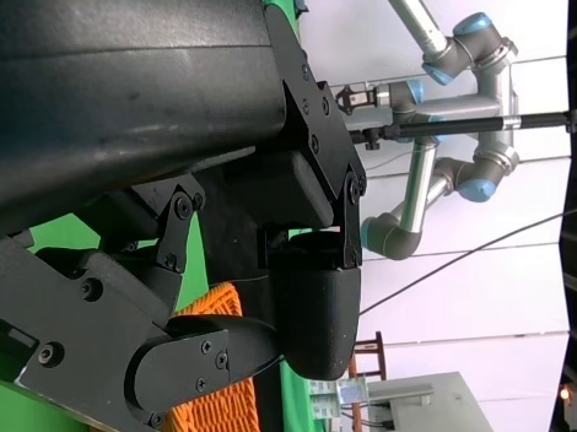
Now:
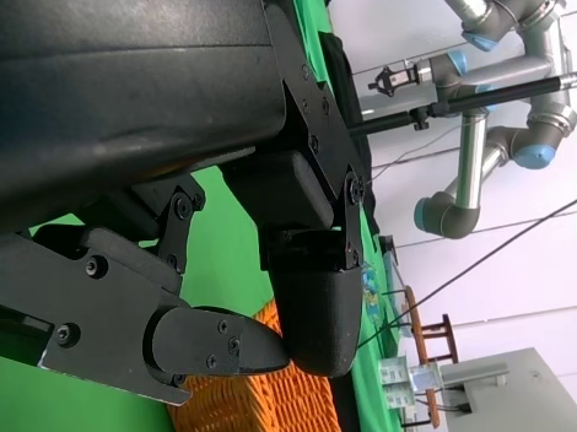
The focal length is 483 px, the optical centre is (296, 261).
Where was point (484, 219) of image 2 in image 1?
[424, 244]
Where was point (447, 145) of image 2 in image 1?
[396, 169]
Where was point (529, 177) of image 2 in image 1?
[470, 209]
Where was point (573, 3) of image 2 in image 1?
[525, 52]
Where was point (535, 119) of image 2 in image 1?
[481, 155]
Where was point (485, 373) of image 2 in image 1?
[411, 392]
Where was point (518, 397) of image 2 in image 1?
[439, 417]
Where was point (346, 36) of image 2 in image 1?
[312, 50]
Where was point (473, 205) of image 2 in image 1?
[415, 229]
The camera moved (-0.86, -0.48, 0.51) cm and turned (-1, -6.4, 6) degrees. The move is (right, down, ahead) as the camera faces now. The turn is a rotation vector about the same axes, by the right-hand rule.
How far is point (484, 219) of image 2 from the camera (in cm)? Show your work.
Same point in image 1: (424, 244)
Lens distortion: small
With the camera's turn undone = (424, 244) rotated by (1, 6.4, -6) degrees = (481, 218)
Parallax in x = 481 - 484 = -3 px, too small to triangulate
Depth by eye ~ 198.2 cm
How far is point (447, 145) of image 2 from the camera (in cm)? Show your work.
Same point in image 1: (396, 169)
Lens distortion: small
With the camera's turn undone = (396, 169) rotated by (1, 6.4, -6) degrees = (443, 144)
Parallax in x = 443 - 447 = -4 px, too small to triangulate
Depth by eye ~ 187.7 cm
